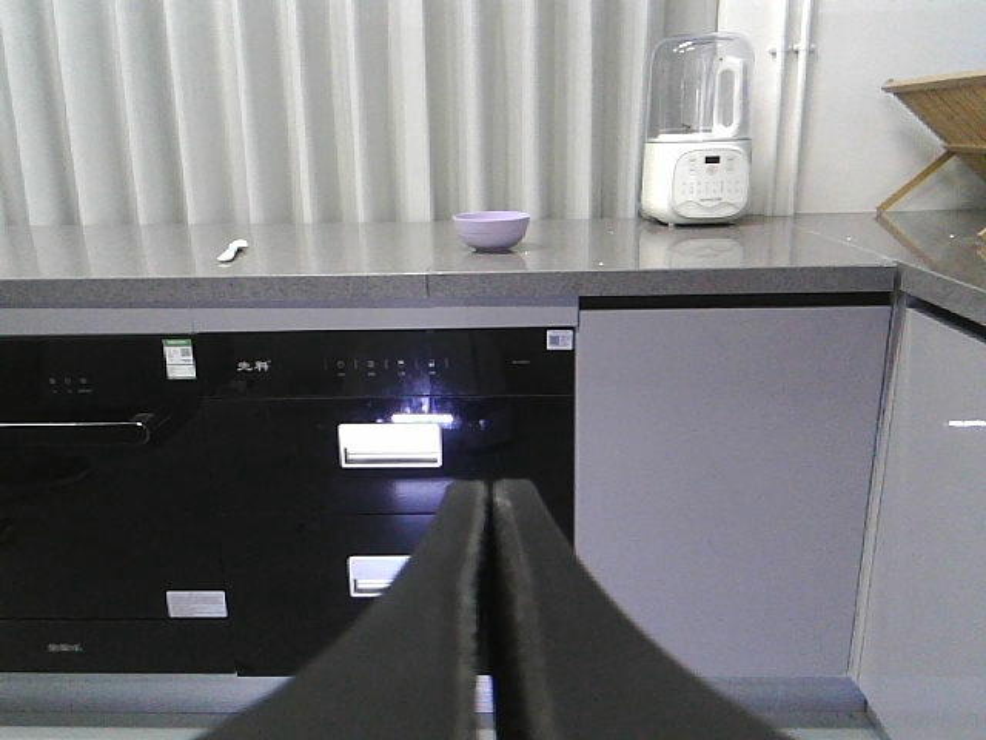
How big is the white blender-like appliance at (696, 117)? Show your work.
Actual size ≈ 35.4 cm
Edge pixels: (695, 223), (698, 36)
Size in the image = √((698 − 695)² + (223 − 36)²) = 187 px
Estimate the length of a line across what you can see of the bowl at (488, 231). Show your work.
Actual size ≈ 10.9 cm
Edge pixels: (458, 231), (524, 231)
Size in the image = 524 − 458 = 66 px
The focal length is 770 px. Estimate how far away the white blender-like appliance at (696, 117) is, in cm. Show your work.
Depth = focal length × actual size ÷ size in the image = 770 × 35.4 ÷ 187 = 145.8 cm
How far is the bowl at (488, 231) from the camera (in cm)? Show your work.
Depth = focal length × actual size ÷ size in the image = 770 × 10.9 ÷ 66 = 127.2 cm
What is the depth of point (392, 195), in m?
1.750
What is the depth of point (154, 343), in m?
1.170
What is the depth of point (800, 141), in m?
1.633
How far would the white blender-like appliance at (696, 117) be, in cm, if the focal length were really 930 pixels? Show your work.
Depth = focal length × actual size ÷ size in the image = 930 × 35.4 ÷ 187 = 176.1 cm
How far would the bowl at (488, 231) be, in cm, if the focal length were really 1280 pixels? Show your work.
Depth = focal length × actual size ÷ size in the image = 1280 × 10.9 ÷ 66 = 211.4 cm
